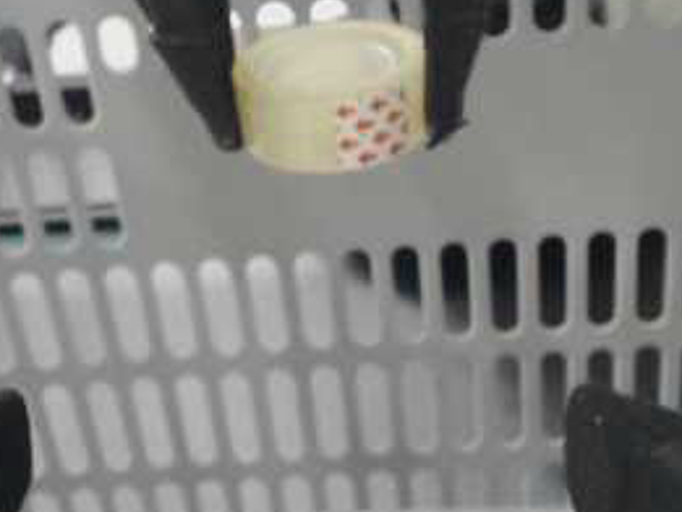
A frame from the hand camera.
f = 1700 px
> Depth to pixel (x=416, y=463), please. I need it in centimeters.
50.1
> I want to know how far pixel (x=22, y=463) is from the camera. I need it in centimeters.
15.4
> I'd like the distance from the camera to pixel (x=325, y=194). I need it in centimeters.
45.3
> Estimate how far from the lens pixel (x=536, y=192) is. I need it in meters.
0.451
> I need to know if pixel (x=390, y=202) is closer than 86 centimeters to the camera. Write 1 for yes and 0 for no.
1
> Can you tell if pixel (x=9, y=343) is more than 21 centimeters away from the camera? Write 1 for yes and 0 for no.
1
